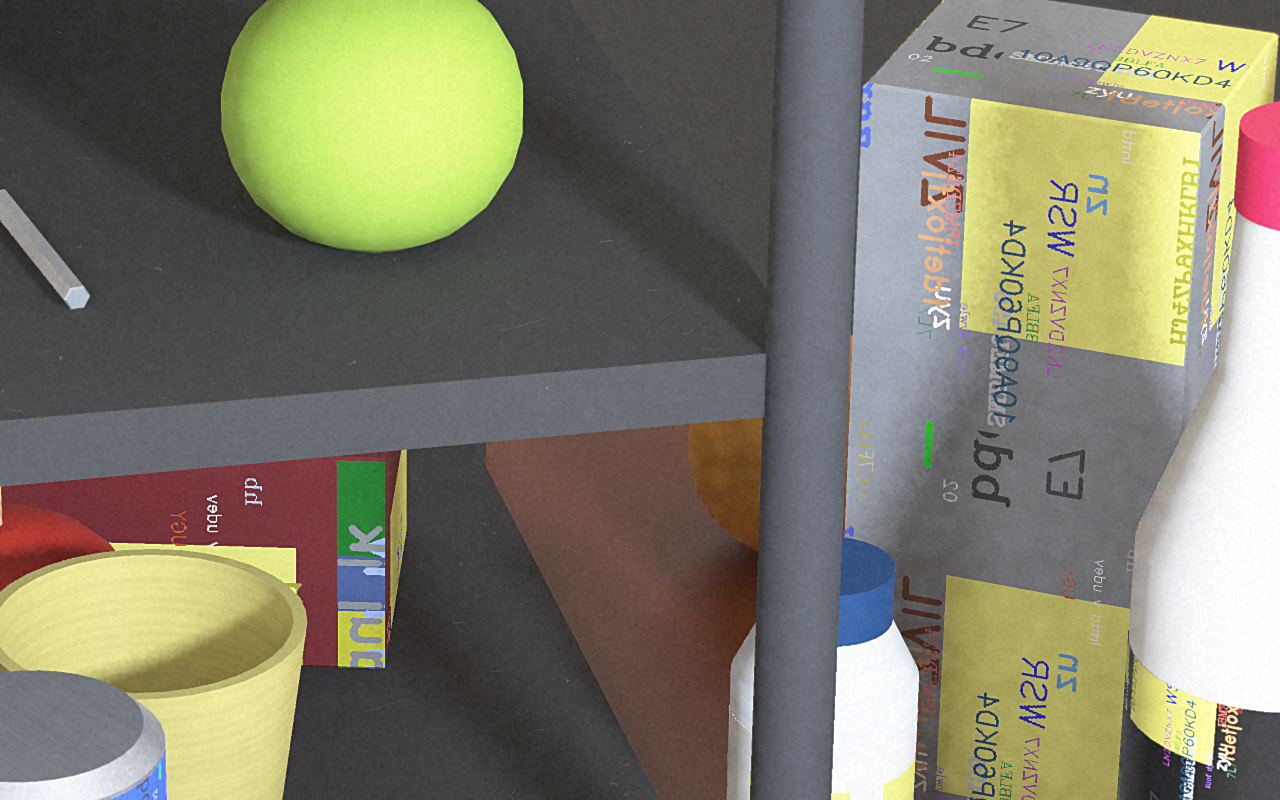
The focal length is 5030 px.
Which one is more in the foreground, the spot at pixel (x=411, y=524) or the spot at pixel (x=527, y=145)?
[1] the spot at pixel (x=411, y=524)
[2] the spot at pixel (x=527, y=145)
-> 2
From this vantage point, how far off is the spot at pixel (x=317, y=666)?
[1] 1.25 meters
[2] 0.27 meters
[3] 0.13 meters
[4] 0.58 meters
-> 1
Distance of the spot at pixel (x=1105, y=543) from the lens?
[1] 0.27 meters
[2] 1.16 meters
[3] 2.41 meters
[4] 0.56 meters
-> 2
Distance, the spot at pixel (x=956, y=717) to the spot at pixel (x=411, y=524)?
[1] 0.10 meters
[2] 0.19 meters
-> 2
Does the spot at pixel (x=956, y=717) fall at a range of less than 0.7 meters from the camera?
[1] No
[2] Yes
-> 1
Distance from the spot at pixel (x=527, y=145) to the spot at pixel (x=454, y=500)?
[1] 0.11 meters
[2] 0.32 meters
[3] 0.16 meters
[4] 0.23 meters
-> 4
